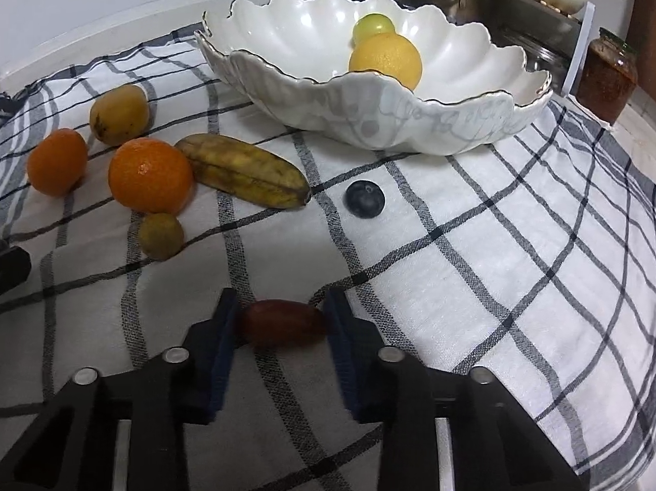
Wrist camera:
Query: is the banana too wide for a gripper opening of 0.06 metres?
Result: no
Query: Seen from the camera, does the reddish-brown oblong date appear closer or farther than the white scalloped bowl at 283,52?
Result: closer
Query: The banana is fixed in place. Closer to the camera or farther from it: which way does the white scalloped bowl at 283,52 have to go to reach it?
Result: closer
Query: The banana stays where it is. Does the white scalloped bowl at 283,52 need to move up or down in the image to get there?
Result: down
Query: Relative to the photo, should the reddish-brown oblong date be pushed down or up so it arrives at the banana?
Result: up
